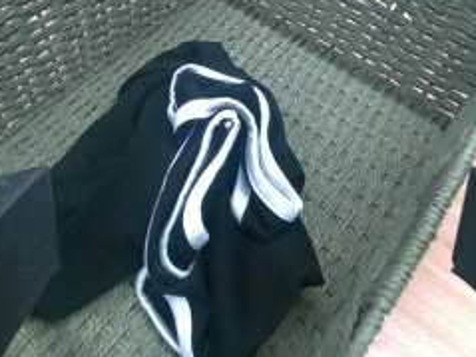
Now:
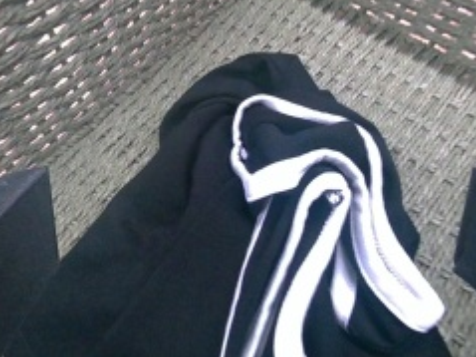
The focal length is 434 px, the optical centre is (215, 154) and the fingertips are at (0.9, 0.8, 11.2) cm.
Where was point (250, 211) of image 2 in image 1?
[176, 141]
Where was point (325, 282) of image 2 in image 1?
[224, 186]
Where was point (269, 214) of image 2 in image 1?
[189, 141]
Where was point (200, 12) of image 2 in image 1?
[154, 14]
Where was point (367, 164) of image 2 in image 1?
[259, 112]
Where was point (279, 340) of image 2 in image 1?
[186, 215]
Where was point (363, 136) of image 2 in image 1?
[257, 94]
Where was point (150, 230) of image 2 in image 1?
[104, 158]
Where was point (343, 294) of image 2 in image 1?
[240, 200]
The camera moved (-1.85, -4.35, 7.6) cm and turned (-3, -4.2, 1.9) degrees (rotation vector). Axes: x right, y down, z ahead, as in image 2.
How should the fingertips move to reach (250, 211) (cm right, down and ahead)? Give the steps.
Same point in image 1: (176, 141)
Lens distortion: small
With the camera's turn undone = (176, 141) rotated by (3, 4.2, -1.9) degrees = (207, 119)
Parallax in y = 119 - 211 = -92 px
Pixels from centre = 119 - 154 = -35 px
Depth = (focal length * move down - pixels from centre * move ahead) / parallax = (434 * (-4.35) - (-35) * 7.6) / (-92) = (-1887.9 - (-266)) / (-92) = -1621.9 / (-92) = 17.6 cm
Right of the camera = (x - centre x) * depth / focal length = (250 - 215) * 17.6 / 434 = 1.4 cm
Down from the camera = (y - centre y) * depth / focal length = (211 - 154) * 17.6 / 434 = 2.3 cm
Offset = (right, down, depth) - fingertips = (1.4, 2.3, 17.6) - (0.9, 0.8, 11.2) = (0.5, 1.5, 6.4) cm
Would the fingertips close on that exact spot? no
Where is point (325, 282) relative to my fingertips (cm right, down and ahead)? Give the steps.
Same point in image 1: (224, 186)
Lens distortion: small
With the camera's turn undone = (224, 186) rotated by (3, 4.2, -1.9) degrees = (257, 162)
Parallax in y = 162 - 282 = -120 px
Pixels from centre = 162 - 154 = 8 px
Depth = (focal length * move down - pixels from centre * move ahead) / parallax = (434 * (-4.35) - 8 * 7.6) / (-120) = (-1887.9 - 60.8) / (-120) = -1948.7 / (-120) = 16.2 cm
Right of the camera = (x - centre x) * depth / focal length = (325 - 215) * 16.2 / 434 = 4.1 cm
Down from the camera = (y - centre y) * depth / focal length = (282 - 154) * 16.2 / 434 = 4.8 cm
Offset = (right, down, depth) - fingertips = (4.1, 4.8, 16.2) - (0.9, 0.8, 11.2) = (3.2, 4.0, 5.0) cm
Would the fingertips close on that exact spot? no
